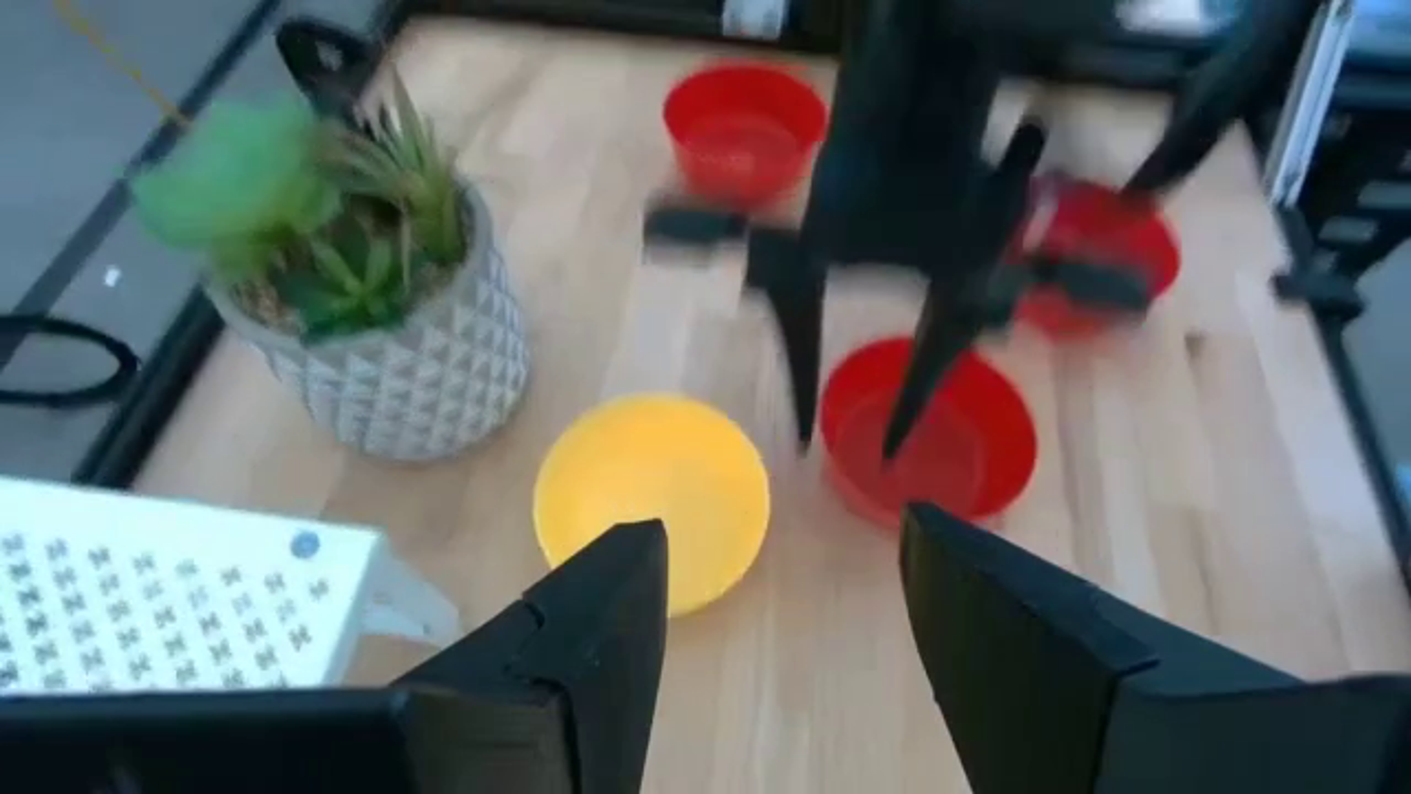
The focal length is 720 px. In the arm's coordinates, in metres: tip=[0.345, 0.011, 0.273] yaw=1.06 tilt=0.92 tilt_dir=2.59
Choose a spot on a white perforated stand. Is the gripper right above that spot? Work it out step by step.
White perforated stand: pixel (164, 594)
Spot straight below the gripper: (707, 755)
Offset right in the picture ≈ -0.190 m
Offset up in the picture ≈ 0.032 m
Picture right, in the arm's axes = (cos(yaw), sin(yaw)) = (cos(1.06), sin(1.06)) = (0.489, 0.872)
Picture up, in the arm's axes = (-sin(yaw), cos(yaw)) = (-0.872, 0.489)
Move = offset right × picture right + offset up × picture up = -0.190 × (0.489, 0.872) + 0.032 × (-0.872, 0.489) = (-0.121, -0.150) m
New position = tip + move = (0.345, 0.011) + (-0.121, -0.150) = (0.224, -0.139) m
Distance to move = √((-0.121)² + (-0.150)²) = 0.193 m
Lined up (within 0.02 m)? 0.193 ≥ 0.02, so no
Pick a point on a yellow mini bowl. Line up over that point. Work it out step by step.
Yellow mini bowl: pixel (653, 459)
Spot straight below the gripper: (707, 755)
Offset right in the picture ≈ -0.033 m
Offset up in the picture ≈ 0.148 m
Picture right, in the arm's axes = (cos(yaw), sin(yaw)) = (cos(1.06), sin(1.06)) = (0.489, 0.872)
Picture up, in the arm's axes = (-sin(yaw), cos(yaw)) = (-0.872, 0.489)
Move = offset right × picture right + offset up × picture up = -0.033 × (0.489, 0.872) + 0.148 × (-0.872, 0.489) = (-0.145, 0.044) m
New position = tip + move = (0.345, 0.011) + (-0.145, 0.044) = (0.200, 0.055) m
Distance to move = √((-0.145)² + 0.044²) = 0.152 m
Lined up already (within 0.02 m)? 0.152 ≥ 0.02, so no
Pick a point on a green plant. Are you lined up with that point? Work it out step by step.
Green plant: pixel (311, 199)
Spot straight below the gripper: (707, 755)
Offset right in the picture ≈ -0.179 m
Offset up in the picture ≈ 0.197 m
Picture right, in the arm's axes = (cos(yaw), sin(yaw)) = (cos(1.06), sin(1.06)) = (0.489, 0.872)
Picture up, in the arm's axes = (-sin(yaw), cos(yaw)) = (-0.872, 0.489)
Move = offset right × picture right + offset up × picture up = -0.179 × (0.489, 0.872) + 0.197 × (-0.872, 0.489) = (-0.259, -0.060) m
New position = tip + move = (0.345, 0.011) + (-0.259, -0.060) = (0.086, -0.049) m
Distance to move = √((-0.259)² + (-0.060)²) = 0.266 m
Lined up (within 0.02 m)? 0.266 ≥ 0.02, so no
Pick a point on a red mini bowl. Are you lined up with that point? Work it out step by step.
Red mini bowl: pixel (962, 466)
Spot straight below the gripper: (707, 755)
Offset right in the picture ≈ 0.149 m
Offset up in the picture ≈ 0.155 m
Picture right, in the arm's axes = (cos(yaw), sin(yaw)) = (cos(1.06), sin(1.06)) = (0.489, 0.872)
Picture up, in the arm's axes = (-sin(yaw), cos(yaw)) = (-0.872, 0.489)
Move = offset right × picture right + offset up × picture up = 0.149 × (0.489, 0.872) + 0.155 × (-0.872, 0.489) = (-0.062, 0.206) m
New position = tip + move = (0.345, 0.011) + (-0.062, 0.206) = (0.283, 0.217) m
Distance to move = √((-0.062)² + 0.206²) = 0.215 m
Lined up (within 0.02 m)? 0.215 ≥ 0.02, so no
